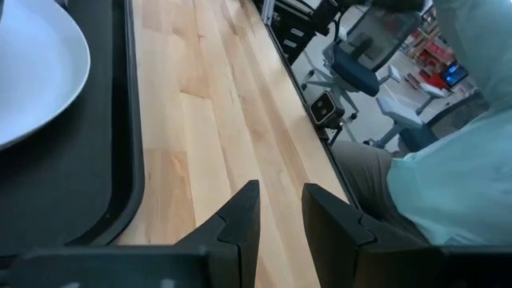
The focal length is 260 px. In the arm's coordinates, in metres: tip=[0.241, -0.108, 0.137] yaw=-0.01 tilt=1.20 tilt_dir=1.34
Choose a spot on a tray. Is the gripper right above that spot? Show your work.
Tray: pixel (72, 169)
Spot straight below the gripper: (180, 285)
Offset right in the picture ≈ -0.105 m
Offset up in the picture ≈ 0.066 m
Picture right, in the arm's axes = (cos(yaw), sin(yaw)) = (cos(-0.01), sin(-0.01)) = (1.000, -0.010)
Picture up, in the arm's axes = (-sin(yaw), cos(yaw)) = (0.010, 1.000)
Move = offset right × picture right + offset up × picture up = -0.105 × (1.000, -0.010) + 0.066 × (0.010, 1.000) = (-0.104, 0.067) m
Target = tip + move = (0.241, -0.108) + (-0.104, 0.067) = (0.137, -0.041) m
Length of the move = √((-0.104)² + 0.067²) = 0.124 m
Lined up (within 0.02 m)? 0.124 ≥ 0.02, so no
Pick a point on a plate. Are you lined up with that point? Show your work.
Plate: pixel (45, 58)
Spot straight below the gripper: (180, 285)
Offset right in the picture ≈ -0.172 m
Offset up in the picture ≈ 0.160 m
Picture right, in the arm's axes = (cos(yaw), sin(yaw)) = (cos(-0.01), sin(-0.01)) = (1.000, -0.010)
Picture up, in the arm's axes = (-sin(yaw), cos(yaw)) = (0.010, 1.000)
Move = offset right × picture right + offset up × picture up = -0.172 × (1.000, -0.010) + 0.160 × (0.010, 1.000) = (-0.170, 0.162) m
Target = tip + move = (0.241, -0.108) + (-0.170, 0.162) = (0.071, 0.054) m
Length of the move = √((-0.170)² + 0.162²) = 0.235 m
Lined up (within 0.02 m)? 0.235 ≥ 0.02, so no
